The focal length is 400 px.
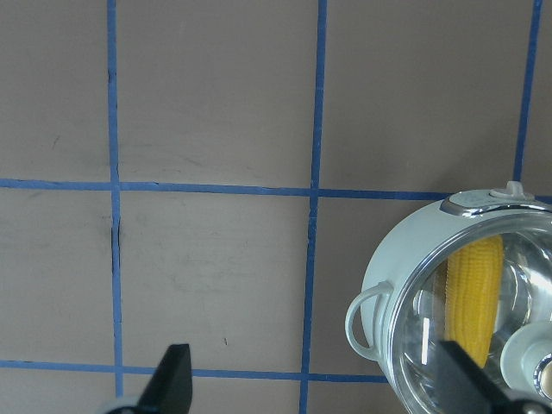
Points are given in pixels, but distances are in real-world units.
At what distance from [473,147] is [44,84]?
0.51m

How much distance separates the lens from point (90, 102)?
46.4cm

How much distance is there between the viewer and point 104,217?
1.588 ft

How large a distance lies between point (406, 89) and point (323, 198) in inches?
6.23

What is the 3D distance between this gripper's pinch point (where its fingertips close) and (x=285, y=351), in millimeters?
368

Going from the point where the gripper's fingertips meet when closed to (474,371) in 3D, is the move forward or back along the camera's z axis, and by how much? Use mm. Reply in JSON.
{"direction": "back", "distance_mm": 40}

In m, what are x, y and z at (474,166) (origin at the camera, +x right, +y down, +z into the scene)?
(0.230, -0.048, 0.471)

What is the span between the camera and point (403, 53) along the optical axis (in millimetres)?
453

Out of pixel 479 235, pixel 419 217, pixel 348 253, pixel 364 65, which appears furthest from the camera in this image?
pixel 348 253

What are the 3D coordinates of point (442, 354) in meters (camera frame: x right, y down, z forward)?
(0.056, 0.051, 0.137)

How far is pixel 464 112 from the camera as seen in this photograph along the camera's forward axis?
0.46m

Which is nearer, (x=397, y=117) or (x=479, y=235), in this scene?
(x=479, y=235)

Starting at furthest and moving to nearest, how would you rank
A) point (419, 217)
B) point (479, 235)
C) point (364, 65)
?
point (364, 65)
point (419, 217)
point (479, 235)

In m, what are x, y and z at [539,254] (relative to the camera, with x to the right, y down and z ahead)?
(0.281, 0.053, 0.430)

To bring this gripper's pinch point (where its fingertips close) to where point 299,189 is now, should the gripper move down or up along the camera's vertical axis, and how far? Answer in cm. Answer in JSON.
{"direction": "up", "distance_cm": 7.9}

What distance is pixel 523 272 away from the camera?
0.45 metres

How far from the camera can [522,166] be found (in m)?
0.47

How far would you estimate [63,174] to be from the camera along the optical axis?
47.7cm

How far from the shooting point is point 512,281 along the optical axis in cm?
45.1

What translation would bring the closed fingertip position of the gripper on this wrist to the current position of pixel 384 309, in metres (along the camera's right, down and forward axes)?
(0.086, 0.038, 0.213)

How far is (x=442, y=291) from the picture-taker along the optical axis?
43.6 centimetres

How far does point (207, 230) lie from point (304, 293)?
14.2 cm

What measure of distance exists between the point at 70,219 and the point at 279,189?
0.26 meters

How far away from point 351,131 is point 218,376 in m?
0.35

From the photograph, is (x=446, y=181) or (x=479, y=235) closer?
(x=479, y=235)

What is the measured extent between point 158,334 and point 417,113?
0.42 m

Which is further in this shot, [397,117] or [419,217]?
[397,117]
